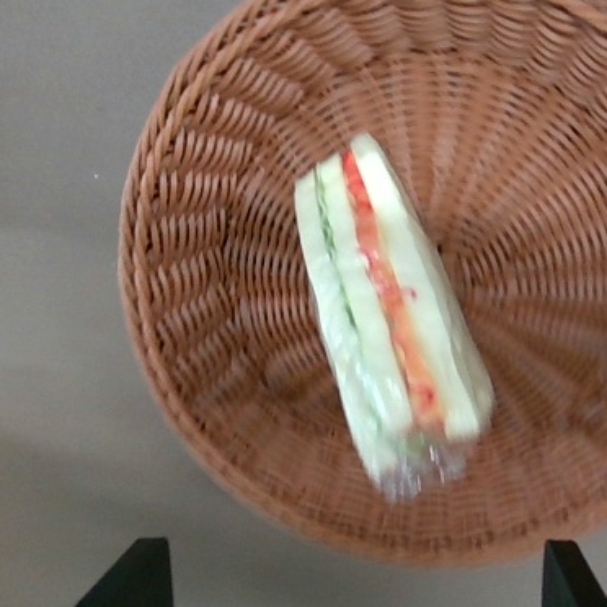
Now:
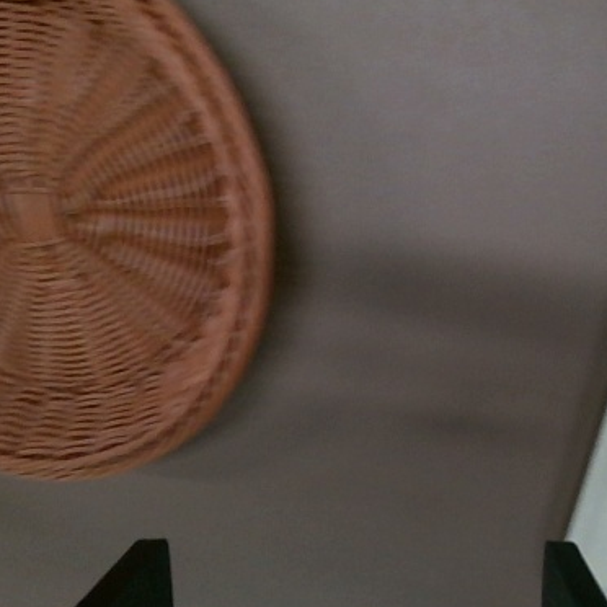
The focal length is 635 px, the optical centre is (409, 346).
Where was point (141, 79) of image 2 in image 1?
[577, 125]
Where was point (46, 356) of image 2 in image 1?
hidden
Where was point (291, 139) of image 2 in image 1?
out of view
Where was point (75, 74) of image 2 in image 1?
[498, 123]
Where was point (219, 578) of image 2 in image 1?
out of view
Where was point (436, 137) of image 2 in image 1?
out of view
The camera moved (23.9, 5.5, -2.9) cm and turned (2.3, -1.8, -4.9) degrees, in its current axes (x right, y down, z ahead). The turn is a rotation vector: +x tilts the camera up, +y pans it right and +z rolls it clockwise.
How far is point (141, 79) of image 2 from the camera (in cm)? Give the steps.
Same point in image 1: (577, 125)
Lens distortion: small
Corrected for the turn = (577, 125) rotated by (-2.3, 1.8, 4.9) degrees = (613, 167)
Parallax in x = 613 - 141 = 472 px
Pixels from centre = 613 - 409 = 204 px
Depth = (focal length * move right - pixels from centre * move ahead) / parallax = (635 * 23.9 - 204 * (-2.9)) / 472 = (15176.5 - (-591.6)) / 472 = 15768.1 / 472 = 33.4 cm
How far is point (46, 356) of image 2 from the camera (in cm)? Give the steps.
Same point in image 1: hidden, so can't triangulate
Estimated depth: about 38.4 cm
